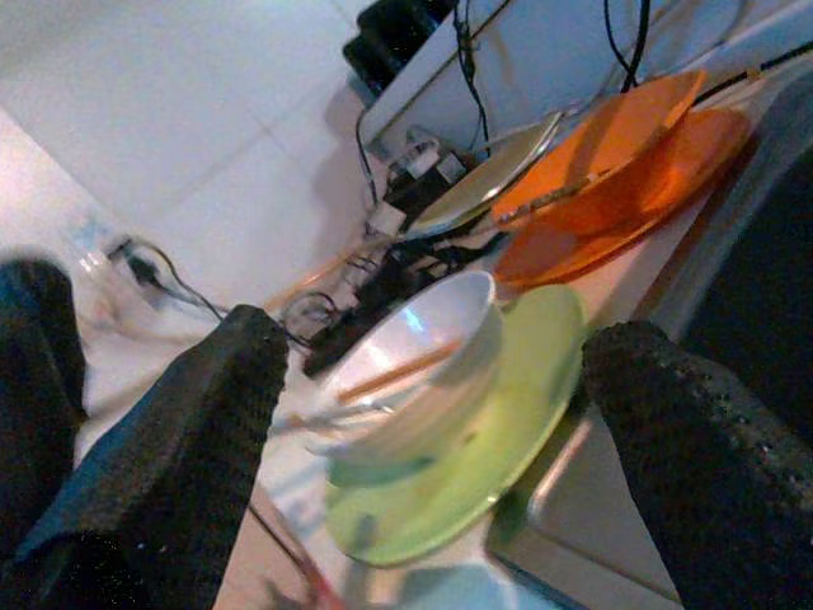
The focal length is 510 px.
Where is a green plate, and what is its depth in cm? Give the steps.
Position in the image: (394, 514)
Opposite edges: (340, 548), (583, 334)
Apparent span = √((583 − 340)² + (548 − 334)²) = 324 px
Real span ≈ 19.2 cm
Distance = focal length × real span / apparent span = 510 × 19.2 / 324 = 30.2 cm
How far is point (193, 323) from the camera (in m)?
0.771
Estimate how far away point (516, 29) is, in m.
0.549
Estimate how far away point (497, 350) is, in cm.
29.1
